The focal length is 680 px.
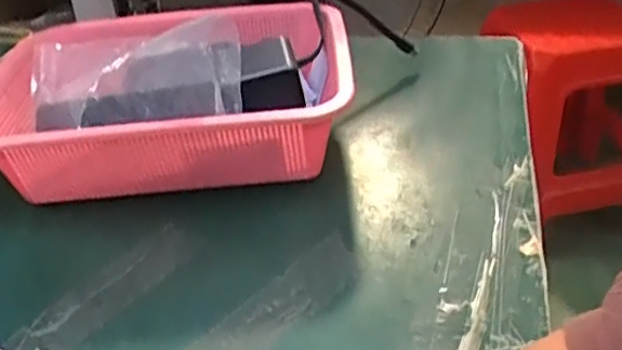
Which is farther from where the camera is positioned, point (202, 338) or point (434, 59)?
point (434, 59)

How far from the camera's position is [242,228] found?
51.1 centimetres

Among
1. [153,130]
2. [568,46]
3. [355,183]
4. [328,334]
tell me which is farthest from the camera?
[568,46]

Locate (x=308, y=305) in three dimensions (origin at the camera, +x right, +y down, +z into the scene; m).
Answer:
(-0.001, 0.083, 0.433)

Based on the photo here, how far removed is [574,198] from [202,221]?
1.199m

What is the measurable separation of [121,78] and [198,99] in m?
0.062

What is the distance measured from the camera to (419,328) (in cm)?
41.2

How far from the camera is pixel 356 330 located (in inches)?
16.29

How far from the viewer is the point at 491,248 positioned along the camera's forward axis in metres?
0.464

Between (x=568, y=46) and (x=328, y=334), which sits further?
(x=568, y=46)

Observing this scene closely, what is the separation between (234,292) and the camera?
17.89 inches

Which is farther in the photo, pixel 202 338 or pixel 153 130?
pixel 153 130

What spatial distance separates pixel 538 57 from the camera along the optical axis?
118.9cm

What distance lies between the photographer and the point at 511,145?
55.9cm

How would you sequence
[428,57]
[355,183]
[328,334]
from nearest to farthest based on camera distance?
[328,334] < [355,183] < [428,57]

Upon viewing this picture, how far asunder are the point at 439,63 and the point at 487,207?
207 mm

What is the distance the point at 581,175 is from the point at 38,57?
117.0 cm

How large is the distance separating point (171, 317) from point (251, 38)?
33.3 centimetres

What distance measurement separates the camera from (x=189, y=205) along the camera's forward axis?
20.91 inches

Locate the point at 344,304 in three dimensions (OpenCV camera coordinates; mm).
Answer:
(21, 82, 432)

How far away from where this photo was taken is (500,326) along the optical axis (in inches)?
15.98

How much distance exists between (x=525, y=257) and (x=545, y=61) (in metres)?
0.842

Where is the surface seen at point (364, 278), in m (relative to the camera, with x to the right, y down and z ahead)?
(0.035, 0.068, 0.449)
